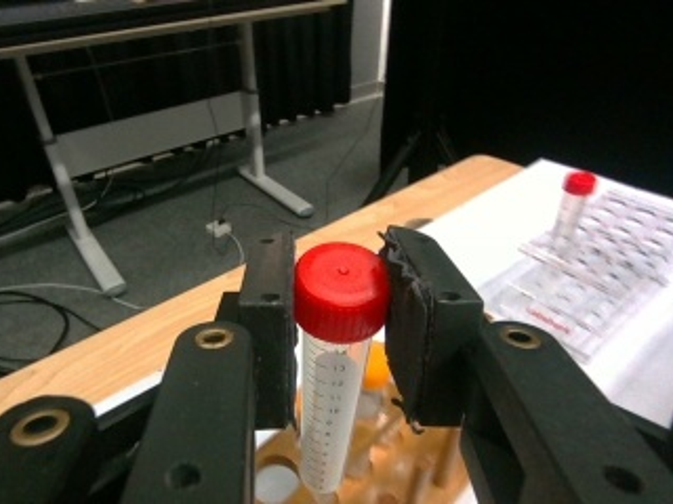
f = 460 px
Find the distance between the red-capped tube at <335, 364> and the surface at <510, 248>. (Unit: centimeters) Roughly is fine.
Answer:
45 cm.
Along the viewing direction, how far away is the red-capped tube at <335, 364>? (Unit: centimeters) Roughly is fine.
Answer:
10 cm.
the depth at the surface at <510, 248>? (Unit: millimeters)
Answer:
505 mm.
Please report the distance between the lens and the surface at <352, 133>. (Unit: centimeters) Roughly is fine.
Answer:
246 cm.
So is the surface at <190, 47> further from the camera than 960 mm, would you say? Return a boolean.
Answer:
True
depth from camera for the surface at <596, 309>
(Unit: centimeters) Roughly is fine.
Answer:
36 cm.
